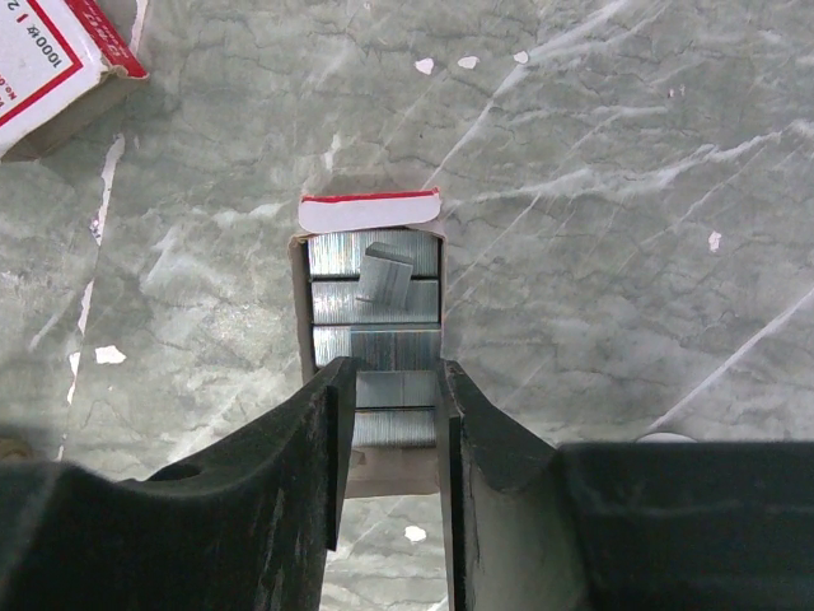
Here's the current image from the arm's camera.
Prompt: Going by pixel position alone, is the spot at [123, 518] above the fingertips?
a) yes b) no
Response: b

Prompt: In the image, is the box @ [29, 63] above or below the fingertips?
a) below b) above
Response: b

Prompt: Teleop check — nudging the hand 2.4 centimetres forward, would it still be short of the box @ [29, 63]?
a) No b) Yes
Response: b

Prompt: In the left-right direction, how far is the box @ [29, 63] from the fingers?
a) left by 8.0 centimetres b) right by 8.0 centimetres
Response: a

